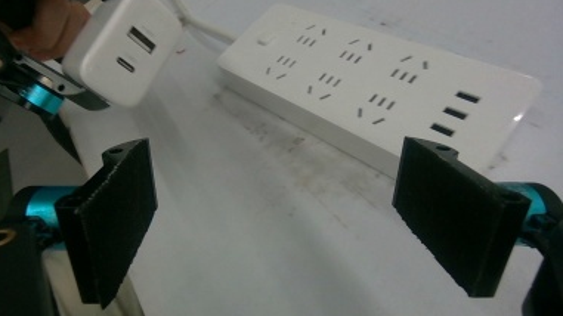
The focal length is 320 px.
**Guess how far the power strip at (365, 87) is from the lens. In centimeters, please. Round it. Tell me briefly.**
The power strip at (365, 87) appears at a camera distance of 22 cm.

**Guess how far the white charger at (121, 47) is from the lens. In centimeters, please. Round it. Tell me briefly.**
The white charger at (121, 47) appears at a camera distance of 13 cm.

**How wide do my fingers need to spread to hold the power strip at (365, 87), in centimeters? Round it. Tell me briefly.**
Edge to edge, the power strip at (365, 87) spans 9 cm.

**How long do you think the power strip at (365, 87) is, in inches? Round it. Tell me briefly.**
The object referred to as the power strip at (365, 87) is roughly 8 in long.

